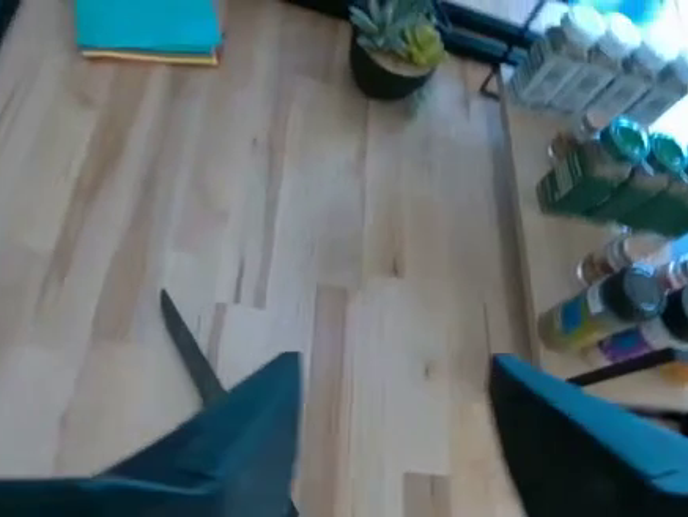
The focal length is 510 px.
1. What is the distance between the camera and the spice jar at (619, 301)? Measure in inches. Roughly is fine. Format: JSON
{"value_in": 15}
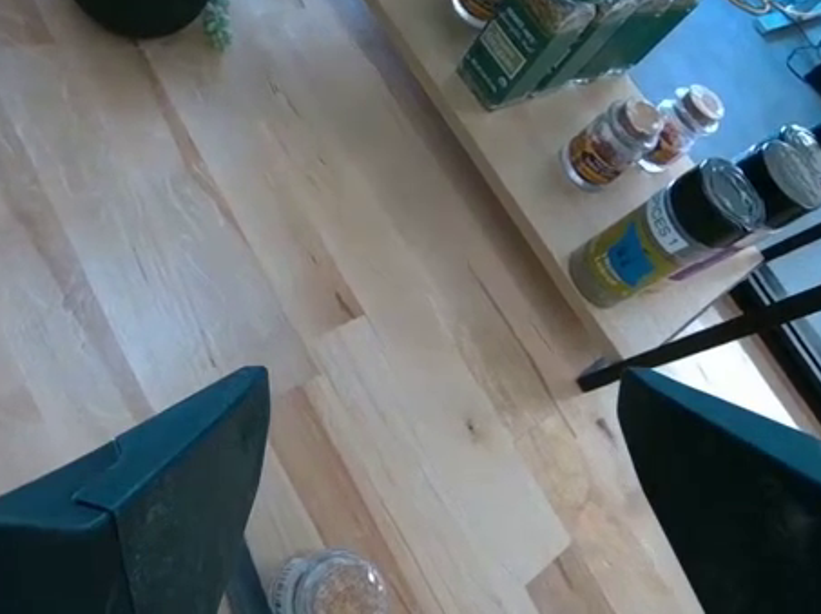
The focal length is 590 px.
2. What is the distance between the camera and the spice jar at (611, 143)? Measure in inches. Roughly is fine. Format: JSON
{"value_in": 15}
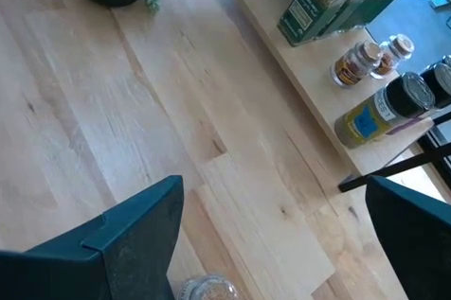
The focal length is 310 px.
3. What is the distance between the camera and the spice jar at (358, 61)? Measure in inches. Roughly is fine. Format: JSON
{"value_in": 15}
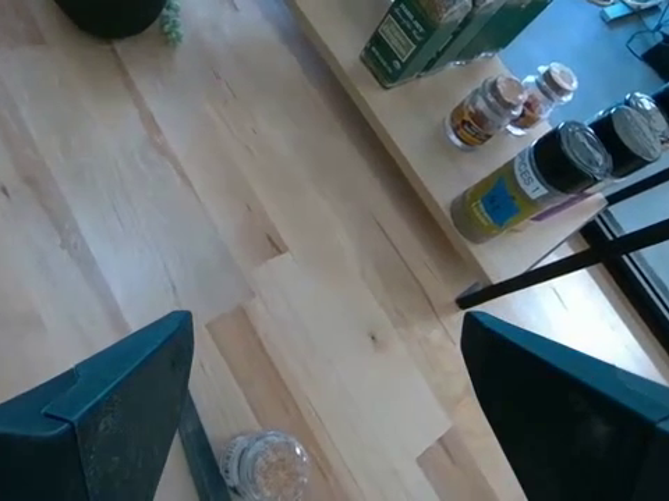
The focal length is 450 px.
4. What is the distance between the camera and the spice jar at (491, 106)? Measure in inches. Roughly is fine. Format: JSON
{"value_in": 14}
